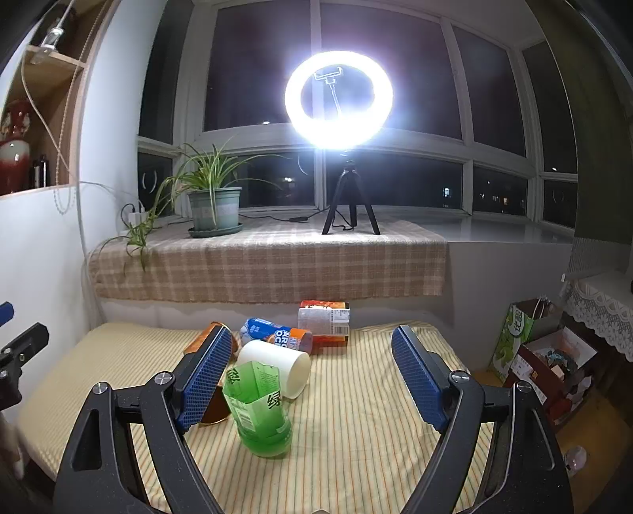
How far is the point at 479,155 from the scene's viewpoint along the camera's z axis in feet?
3.695

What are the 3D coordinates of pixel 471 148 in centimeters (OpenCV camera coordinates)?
(96.5, -69.2, 111.7)

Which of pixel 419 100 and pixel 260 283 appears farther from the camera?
pixel 419 100

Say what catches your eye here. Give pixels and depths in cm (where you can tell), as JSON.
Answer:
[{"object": "green cut bottle", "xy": [259, 407], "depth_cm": 19.3}, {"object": "white cup", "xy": [279, 363]}]

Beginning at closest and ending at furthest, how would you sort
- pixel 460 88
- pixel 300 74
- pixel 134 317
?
pixel 300 74 < pixel 134 317 < pixel 460 88

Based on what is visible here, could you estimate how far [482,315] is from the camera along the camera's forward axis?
556 millimetres

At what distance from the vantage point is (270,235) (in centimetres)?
54.1

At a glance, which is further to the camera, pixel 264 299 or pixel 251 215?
pixel 251 215

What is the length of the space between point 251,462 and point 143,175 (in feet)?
3.408

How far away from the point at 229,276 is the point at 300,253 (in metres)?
0.158

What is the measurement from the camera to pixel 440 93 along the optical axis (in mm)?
1048

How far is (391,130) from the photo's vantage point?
3.669ft

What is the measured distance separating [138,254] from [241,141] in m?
0.854

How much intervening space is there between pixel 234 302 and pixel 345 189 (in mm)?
355

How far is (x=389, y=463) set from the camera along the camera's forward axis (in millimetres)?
202

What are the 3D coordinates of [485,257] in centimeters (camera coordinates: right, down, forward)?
(43.5, -1.2, 49.8)

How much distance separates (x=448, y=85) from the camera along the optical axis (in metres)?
1.024

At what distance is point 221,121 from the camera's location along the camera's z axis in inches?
41.98
